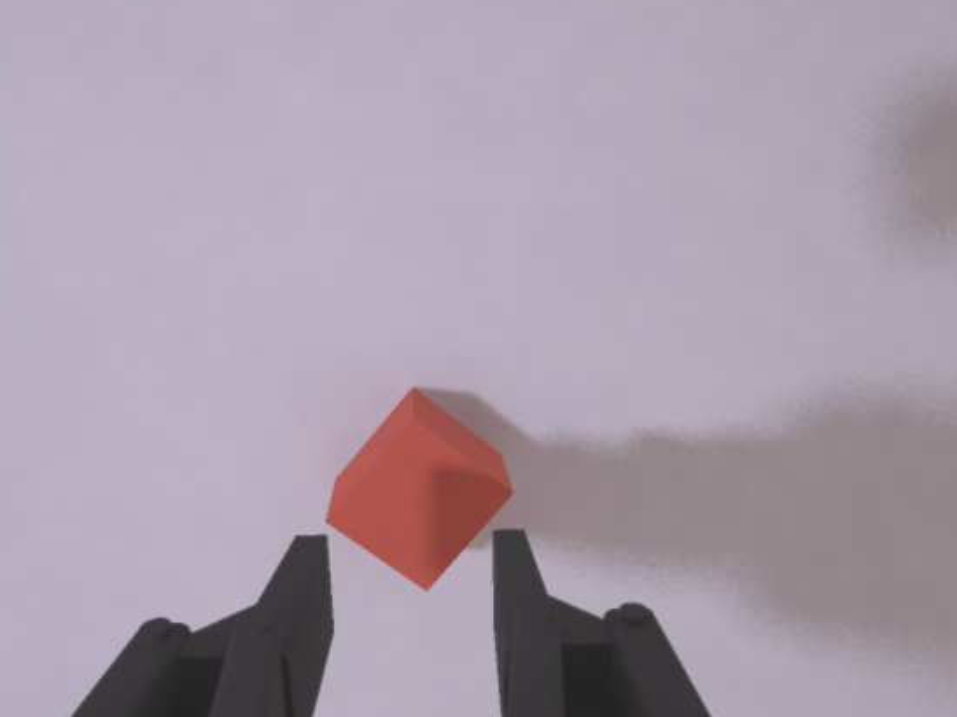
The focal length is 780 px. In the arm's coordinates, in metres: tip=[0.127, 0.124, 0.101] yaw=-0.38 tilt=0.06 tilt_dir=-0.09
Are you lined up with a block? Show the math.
Block: at (419, 490)
Where the gripper would land: (411, 491)
Offset right in the image ~ 0.002 m
Offset up in the image ~ 0.001 m
Image right, in the arm's axes = (cos(yaw), sin(yaw)) = (cos(-0.38), sin(-0.38)) = (0.929, -0.371)
Image up, in the arm's axes = (-sin(yaw), cos(yaw)) = (0.371, 0.929)
Move = offset right * image right + offset up * image up = 0.002 * (0.929, -0.371) + 0.001 * (0.371, 0.929) = (0.002, 0.000) m
Goal = tip + move = (0.127, 0.124) + (0.002, 0.000) = (0.129, 0.124) m
Distance to move = sqrt(0.002**2 + 0.000**2) = 0.002 m
Lined up (within 0.02 m)? 0.002 < 0.02, so yes
